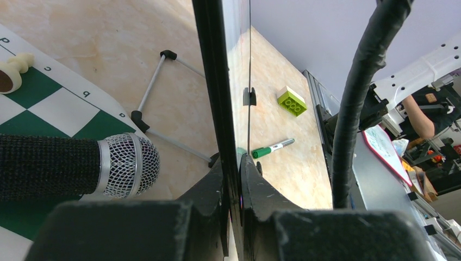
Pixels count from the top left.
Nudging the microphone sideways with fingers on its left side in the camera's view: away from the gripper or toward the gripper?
toward the gripper
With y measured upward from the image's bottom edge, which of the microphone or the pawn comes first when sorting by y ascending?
the microphone
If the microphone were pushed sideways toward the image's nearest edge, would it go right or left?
left
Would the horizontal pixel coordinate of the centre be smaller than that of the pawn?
no
